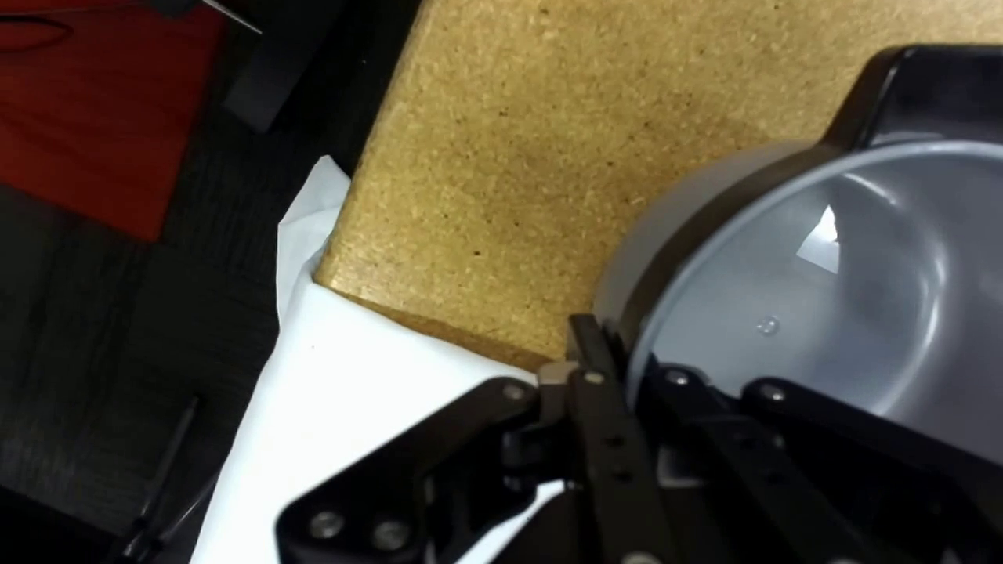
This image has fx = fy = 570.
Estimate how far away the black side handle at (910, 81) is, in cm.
11.4
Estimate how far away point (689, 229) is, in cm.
13.5
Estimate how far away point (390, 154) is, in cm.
19.5
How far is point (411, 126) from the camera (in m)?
0.192
